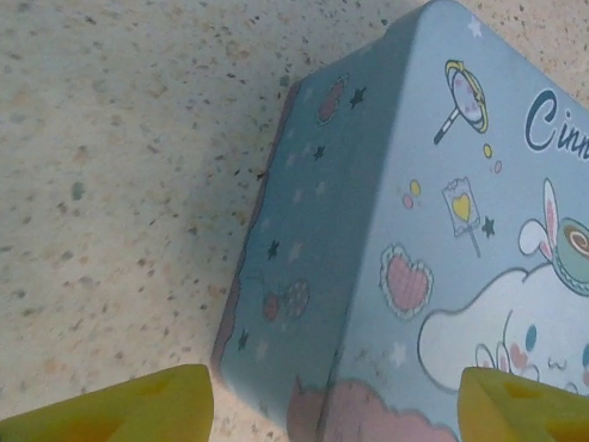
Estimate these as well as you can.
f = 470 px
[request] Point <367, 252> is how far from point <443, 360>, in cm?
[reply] My estimate is 3.8 cm.
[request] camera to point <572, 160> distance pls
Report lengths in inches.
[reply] It's about 5.9 in away.
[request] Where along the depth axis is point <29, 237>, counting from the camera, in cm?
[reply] Roughly 14.0 cm from the viewpoint.
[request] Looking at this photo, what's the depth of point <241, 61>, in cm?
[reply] 17.4 cm.
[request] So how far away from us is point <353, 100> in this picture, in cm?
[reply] 13.8 cm.
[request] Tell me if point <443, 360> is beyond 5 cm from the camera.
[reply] Yes
